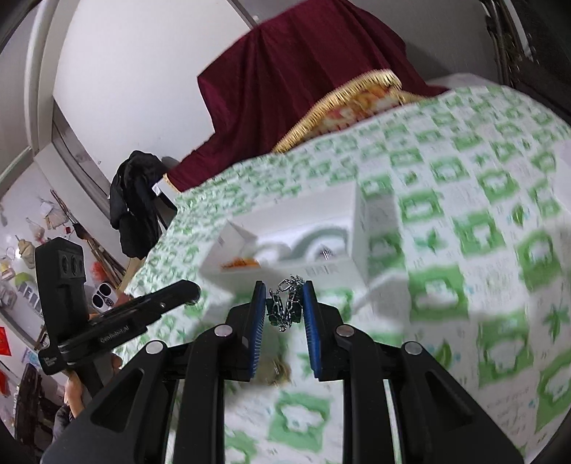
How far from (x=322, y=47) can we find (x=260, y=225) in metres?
0.368

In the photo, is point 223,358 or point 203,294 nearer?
point 223,358

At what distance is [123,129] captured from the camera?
97.1cm

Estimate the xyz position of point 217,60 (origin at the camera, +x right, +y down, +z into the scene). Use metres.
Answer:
(-0.160, -0.408, 0.398)

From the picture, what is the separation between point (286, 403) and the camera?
0.131 meters

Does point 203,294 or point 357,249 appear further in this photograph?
point 203,294

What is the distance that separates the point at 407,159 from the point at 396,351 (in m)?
0.256

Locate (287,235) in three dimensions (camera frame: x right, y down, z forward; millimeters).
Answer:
(2, 4, 280)

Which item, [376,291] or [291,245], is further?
[291,245]

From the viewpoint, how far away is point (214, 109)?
473 mm

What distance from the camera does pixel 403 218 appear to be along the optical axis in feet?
0.642

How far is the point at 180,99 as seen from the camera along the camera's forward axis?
2.555ft

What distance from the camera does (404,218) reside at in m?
0.194

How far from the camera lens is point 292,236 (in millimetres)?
273

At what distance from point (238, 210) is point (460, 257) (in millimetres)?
369

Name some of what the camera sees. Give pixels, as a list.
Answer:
- chain (285,304)

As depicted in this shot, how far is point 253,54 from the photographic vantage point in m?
0.366

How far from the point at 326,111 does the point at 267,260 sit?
14.25 inches
